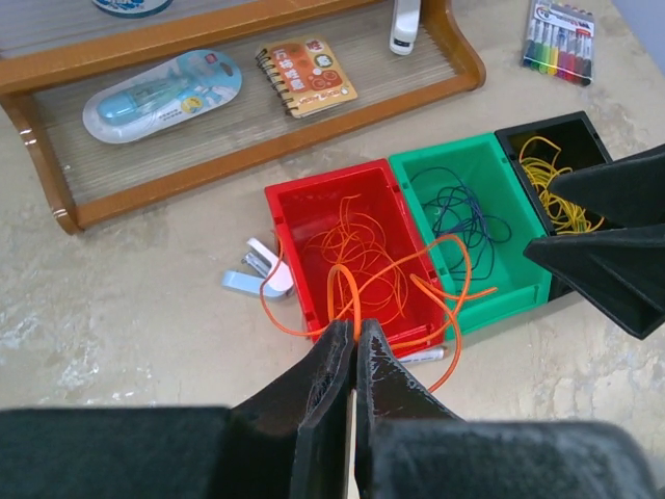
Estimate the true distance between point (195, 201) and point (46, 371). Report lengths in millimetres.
202
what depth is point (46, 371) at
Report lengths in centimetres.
41.4
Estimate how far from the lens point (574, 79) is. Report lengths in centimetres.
58.6
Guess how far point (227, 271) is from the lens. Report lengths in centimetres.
43.7
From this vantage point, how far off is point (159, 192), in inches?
18.0
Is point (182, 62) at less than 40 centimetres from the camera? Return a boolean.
False
